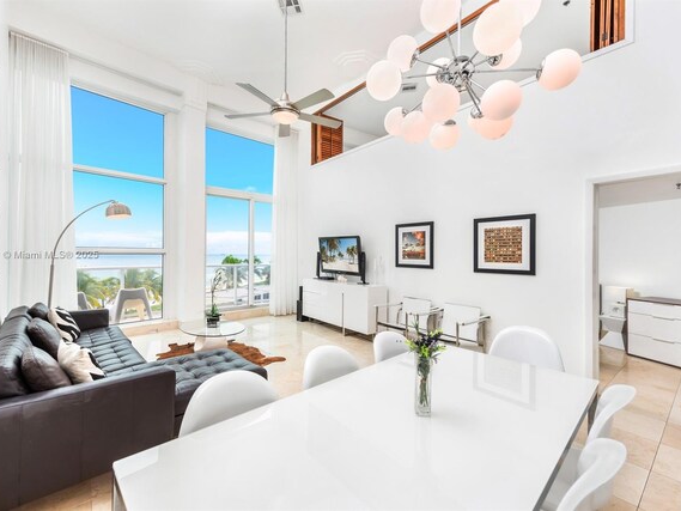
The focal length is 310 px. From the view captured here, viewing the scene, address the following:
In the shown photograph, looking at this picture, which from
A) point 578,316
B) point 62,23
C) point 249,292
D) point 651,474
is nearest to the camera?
point 651,474

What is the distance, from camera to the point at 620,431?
239 cm

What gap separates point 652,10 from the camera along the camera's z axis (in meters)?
2.63

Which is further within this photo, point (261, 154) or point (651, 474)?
point (261, 154)

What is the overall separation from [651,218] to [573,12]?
101 inches

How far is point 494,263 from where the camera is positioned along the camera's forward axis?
357 cm

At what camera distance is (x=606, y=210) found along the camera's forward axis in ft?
14.5

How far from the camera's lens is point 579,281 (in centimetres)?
300

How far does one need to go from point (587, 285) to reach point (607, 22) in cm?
236

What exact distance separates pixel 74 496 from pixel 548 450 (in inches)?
89.7

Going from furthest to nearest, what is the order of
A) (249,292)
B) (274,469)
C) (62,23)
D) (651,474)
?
(249,292) → (62,23) → (651,474) → (274,469)

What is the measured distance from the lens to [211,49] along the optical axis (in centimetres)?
438

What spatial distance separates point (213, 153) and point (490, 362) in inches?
218

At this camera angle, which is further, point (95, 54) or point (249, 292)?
point (249, 292)

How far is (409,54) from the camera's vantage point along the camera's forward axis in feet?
5.70

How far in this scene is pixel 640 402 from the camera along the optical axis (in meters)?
2.81

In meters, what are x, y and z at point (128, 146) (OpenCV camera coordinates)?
(-3.28, -1.68, 4.71)

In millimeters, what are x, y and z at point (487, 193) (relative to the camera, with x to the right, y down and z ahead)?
(1666, -706, 3646)

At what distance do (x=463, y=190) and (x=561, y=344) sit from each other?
191 centimetres

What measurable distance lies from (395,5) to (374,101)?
67.3 inches

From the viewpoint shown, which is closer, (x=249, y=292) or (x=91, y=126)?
(x=91, y=126)

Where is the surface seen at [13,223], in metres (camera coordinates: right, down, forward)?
(-3.82, -0.38, 3.51)

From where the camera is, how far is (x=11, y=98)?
352 centimetres
